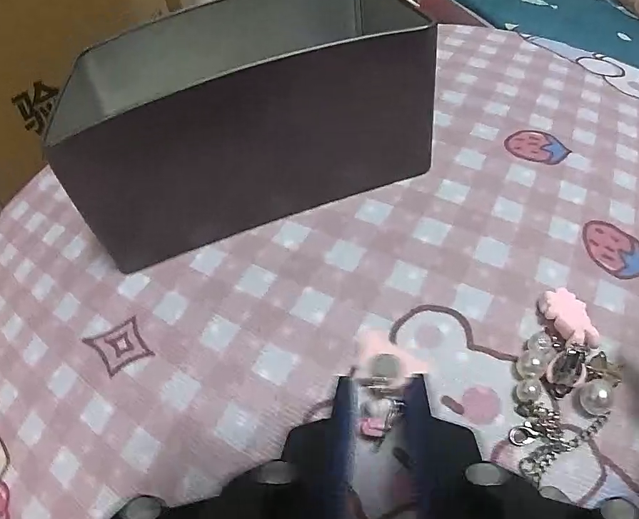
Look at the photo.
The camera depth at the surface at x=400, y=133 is 16.6 centimeters.
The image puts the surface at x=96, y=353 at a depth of 15.3 centimeters.
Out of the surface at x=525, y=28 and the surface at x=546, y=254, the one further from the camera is the surface at x=525, y=28.
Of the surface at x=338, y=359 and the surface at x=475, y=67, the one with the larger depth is the surface at x=475, y=67.
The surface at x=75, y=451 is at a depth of 12.9 centimeters.
